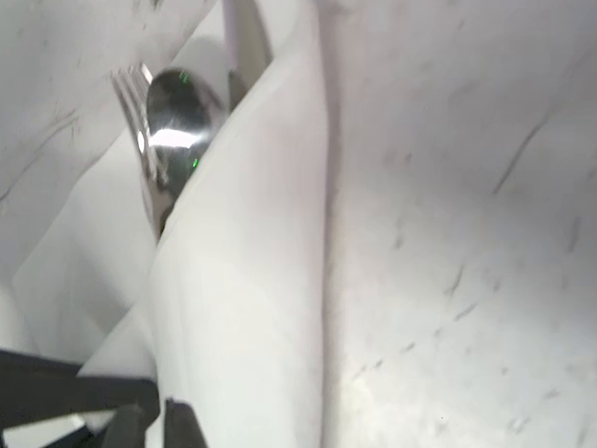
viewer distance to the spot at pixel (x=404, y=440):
160 mm
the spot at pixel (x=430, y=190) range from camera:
143 mm
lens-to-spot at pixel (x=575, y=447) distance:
143 mm
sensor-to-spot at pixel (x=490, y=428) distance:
150 mm
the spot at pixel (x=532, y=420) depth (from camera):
146 mm
